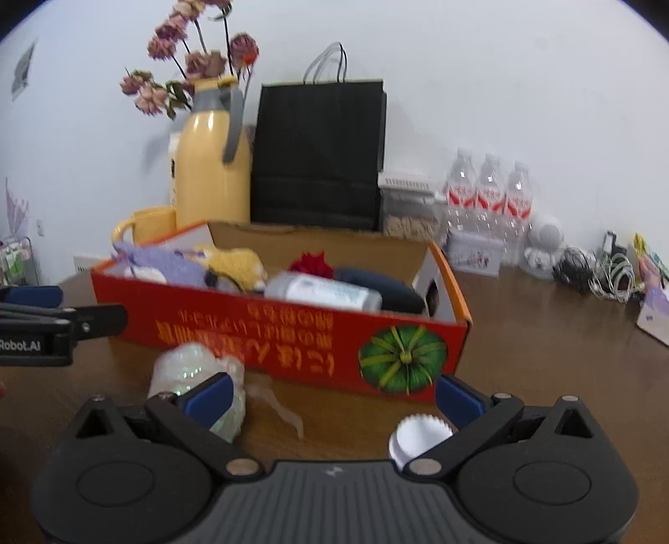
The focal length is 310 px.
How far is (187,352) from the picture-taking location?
165 mm

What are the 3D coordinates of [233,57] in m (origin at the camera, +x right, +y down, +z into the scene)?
(-0.185, -0.446, 0.413)

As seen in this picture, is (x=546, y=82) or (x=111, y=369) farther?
(x=546, y=82)

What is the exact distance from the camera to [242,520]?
0.040 meters

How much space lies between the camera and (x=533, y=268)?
561mm

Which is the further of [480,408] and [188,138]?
[188,138]

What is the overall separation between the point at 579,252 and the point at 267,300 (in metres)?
0.644

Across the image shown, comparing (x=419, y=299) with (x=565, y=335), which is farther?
(x=565, y=335)

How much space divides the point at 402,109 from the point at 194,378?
63.7 cm

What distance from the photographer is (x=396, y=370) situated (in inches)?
8.06

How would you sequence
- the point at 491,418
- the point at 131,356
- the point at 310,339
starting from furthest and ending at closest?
the point at 131,356 > the point at 310,339 > the point at 491,418

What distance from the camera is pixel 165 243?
33.7cm

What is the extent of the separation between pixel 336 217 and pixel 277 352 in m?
0.401

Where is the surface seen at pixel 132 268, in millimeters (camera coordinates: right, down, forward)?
(-166, -27, 214)

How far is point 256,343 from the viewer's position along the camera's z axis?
0.710ft

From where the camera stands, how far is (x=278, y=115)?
0.521 metres

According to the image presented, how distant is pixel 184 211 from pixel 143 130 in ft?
1.717

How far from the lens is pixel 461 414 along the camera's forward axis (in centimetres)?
10.3

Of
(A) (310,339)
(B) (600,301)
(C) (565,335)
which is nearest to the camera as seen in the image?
(A) (310,339)

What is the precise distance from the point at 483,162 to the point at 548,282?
0.924 feet

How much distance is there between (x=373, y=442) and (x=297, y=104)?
1.889ft

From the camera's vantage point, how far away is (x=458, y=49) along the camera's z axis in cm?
45.8

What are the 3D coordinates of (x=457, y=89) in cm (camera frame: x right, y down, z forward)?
(25.4, -44.4, 50.3)
